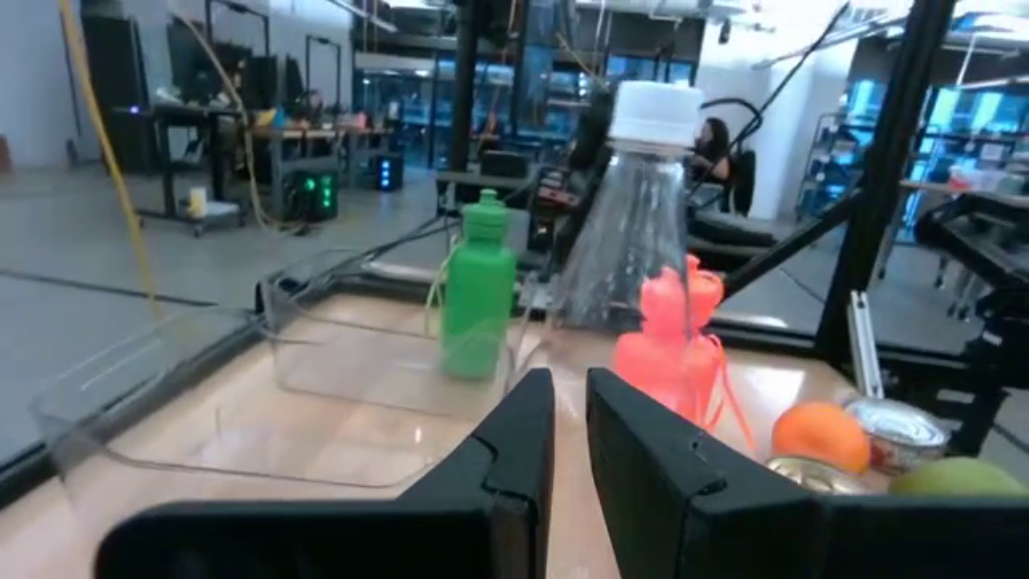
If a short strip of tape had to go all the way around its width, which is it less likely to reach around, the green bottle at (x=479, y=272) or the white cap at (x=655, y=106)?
The green bottle

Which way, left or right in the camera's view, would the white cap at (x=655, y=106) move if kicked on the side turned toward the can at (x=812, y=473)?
Left

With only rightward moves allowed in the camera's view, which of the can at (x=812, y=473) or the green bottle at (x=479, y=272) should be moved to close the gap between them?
The green bottle

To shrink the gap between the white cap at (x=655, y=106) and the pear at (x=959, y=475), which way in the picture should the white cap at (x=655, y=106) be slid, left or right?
Right

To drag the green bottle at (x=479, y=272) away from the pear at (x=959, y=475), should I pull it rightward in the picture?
No

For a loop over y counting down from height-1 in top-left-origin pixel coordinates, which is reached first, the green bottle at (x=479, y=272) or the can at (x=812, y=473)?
The can

